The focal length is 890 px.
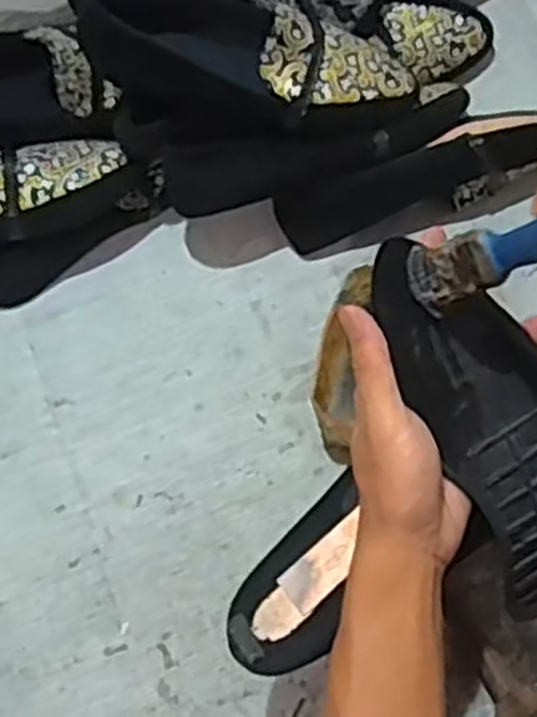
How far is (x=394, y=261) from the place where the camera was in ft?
1.366

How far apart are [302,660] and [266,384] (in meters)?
0.268

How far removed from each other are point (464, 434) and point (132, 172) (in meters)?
0.394

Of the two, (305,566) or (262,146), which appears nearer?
(305,566)

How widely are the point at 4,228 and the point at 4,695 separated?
1.103 ft

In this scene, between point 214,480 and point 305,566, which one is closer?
point 305,566

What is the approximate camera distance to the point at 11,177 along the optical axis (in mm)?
688

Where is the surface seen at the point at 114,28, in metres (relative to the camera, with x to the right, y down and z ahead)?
(-0.097, -0.214, 0.616)

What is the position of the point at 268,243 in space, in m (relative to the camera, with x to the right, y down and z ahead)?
(0.002, -0.092, 0.743)

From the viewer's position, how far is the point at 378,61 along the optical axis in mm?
672

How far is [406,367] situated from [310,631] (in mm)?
160

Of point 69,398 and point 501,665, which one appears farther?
point 69,398

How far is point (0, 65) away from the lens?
69.3cm

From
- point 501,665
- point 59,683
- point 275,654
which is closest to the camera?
point 275,654

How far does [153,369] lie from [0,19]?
0.984ft

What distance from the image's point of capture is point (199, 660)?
0.623m

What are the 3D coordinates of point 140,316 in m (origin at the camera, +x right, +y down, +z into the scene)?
(-0.100, -0.032, 0.743)

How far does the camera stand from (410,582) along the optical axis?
15.71 inches

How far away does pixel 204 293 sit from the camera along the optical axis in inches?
29.18

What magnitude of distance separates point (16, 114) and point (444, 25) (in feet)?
1.119

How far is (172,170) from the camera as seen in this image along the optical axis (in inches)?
26.94

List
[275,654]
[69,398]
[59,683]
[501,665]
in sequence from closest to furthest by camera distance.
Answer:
[275,654]
[501,665]
[59,683]
[69,398]

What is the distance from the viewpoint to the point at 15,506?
693 mm
